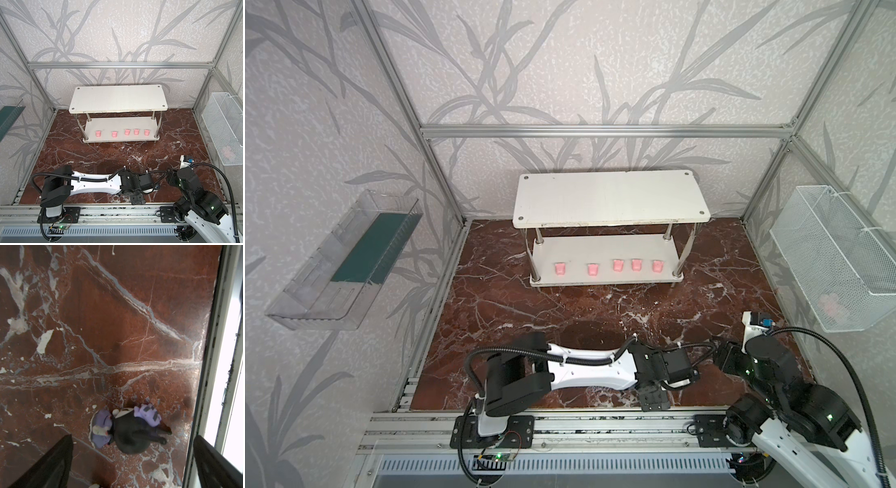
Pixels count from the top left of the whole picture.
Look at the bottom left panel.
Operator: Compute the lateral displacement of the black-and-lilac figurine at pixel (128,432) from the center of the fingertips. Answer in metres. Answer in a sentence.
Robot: Compared with the fingertips, the black-and-lilac figurine at pixel (128,432) sits off to the side by 0.004 metres to the left.
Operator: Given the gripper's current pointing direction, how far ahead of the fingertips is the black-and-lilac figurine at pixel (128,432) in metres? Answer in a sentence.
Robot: The approach-axis offset between the TCP and the black-and-lilac figurine at pixel (128,432) is 0.007 metres.
